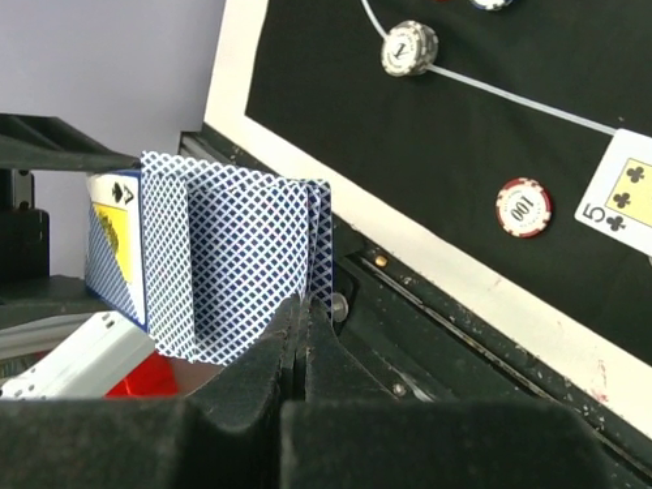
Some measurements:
Note to self: check how much farther the spot at (254, 46) is from the camera than the spot at (637, 91). Round it.
Answer: 0.28 m
Tell which is farther away: the spot at (234, 262) or the spot at (223, 411).
Answer: the spot at (234, 262)
Where along the depth axis is the spot at (224, 115), counting from the camera? Round it.
Answer: 0.65 m
Depth reading at the spot at (424, 395)? Round it.
Answer: 0.45 m
How far is the spot at (370, 194) from me, looking through this camera? Round it.
Answer: 0.48 m
Distance between the spot at (224, 115) and the spot at (254, 46) please
Round it.
Answer: 0.10 m
Work out how far the spot at (223, 411) is from the spot at (370, 194). Round it.
Answer: 0.42 m
